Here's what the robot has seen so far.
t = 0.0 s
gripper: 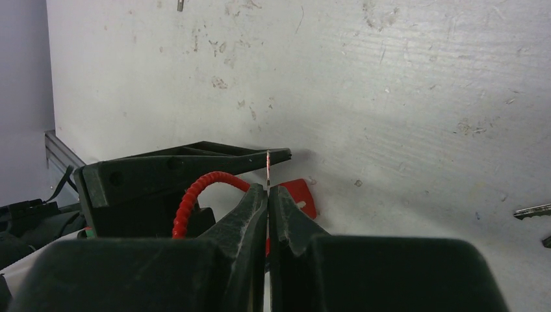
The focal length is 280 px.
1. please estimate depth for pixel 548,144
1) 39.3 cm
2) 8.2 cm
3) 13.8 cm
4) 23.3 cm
3) 13.8 cm
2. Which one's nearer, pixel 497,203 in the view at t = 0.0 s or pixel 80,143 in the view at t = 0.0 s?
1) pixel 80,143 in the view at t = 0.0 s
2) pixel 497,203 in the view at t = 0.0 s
2) pixel 497,203 in the view at t = 0.0 s
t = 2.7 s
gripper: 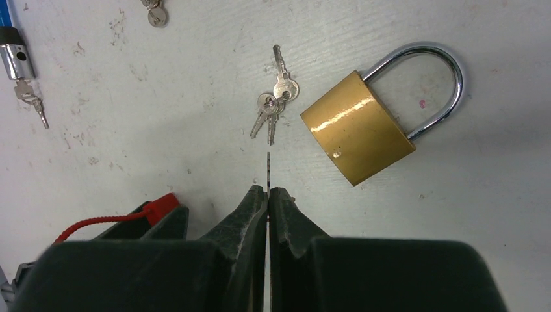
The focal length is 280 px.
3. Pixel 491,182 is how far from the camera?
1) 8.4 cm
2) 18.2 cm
2) 18.2 cm
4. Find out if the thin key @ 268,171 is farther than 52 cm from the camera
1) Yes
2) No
2) No
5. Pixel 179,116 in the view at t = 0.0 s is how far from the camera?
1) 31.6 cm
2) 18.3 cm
1) 31.6 cm
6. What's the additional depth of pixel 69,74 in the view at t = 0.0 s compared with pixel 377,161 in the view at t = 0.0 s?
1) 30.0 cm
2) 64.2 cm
1) 30.0 cm
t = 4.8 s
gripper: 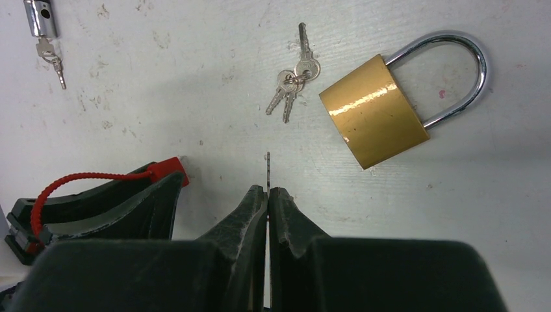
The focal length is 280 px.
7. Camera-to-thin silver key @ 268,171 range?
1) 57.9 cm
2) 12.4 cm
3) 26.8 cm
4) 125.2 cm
3) 26.8 cm
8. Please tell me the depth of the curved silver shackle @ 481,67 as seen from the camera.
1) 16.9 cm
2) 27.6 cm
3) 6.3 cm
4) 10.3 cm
1) 16.9 cm
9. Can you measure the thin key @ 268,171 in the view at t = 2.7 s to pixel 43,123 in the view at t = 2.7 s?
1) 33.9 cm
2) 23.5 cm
1) 33.9 cm
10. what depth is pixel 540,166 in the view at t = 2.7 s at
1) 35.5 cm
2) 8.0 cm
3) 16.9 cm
3) 16.9 cm
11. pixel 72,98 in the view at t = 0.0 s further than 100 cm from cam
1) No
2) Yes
1) No
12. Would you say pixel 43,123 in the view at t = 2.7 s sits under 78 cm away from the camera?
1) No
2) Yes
2) Yes
